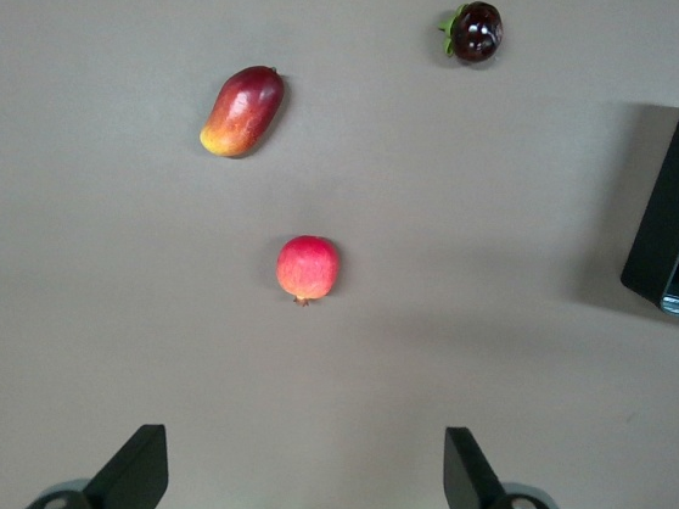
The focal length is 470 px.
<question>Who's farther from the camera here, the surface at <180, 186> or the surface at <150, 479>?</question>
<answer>The surface at <180, 186>, it's more distant.</answer>
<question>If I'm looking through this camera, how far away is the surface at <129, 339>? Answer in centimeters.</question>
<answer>Its depth is about 65.9 centimetres.</answer>
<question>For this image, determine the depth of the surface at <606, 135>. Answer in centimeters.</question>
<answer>It's roughly 57.7 centimetres from the lens.</answer>
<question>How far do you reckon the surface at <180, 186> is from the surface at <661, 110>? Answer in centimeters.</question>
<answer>roughly 60.0 centimetres</answer>
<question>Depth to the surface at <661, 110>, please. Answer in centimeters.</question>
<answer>56.8 centimetres from the camera.</answer>
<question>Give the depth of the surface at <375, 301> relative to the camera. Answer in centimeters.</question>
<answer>It's 62.7 centimetres away.</answer>
